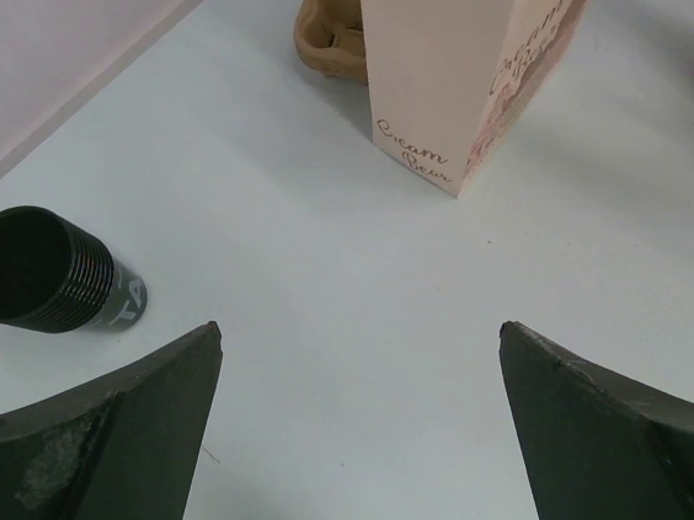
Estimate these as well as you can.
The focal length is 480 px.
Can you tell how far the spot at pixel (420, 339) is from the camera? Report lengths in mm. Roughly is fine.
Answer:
459
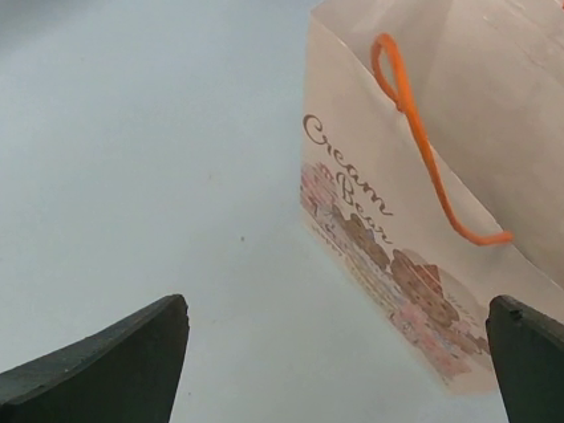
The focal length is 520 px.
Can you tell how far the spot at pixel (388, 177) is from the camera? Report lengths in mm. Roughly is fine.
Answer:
270
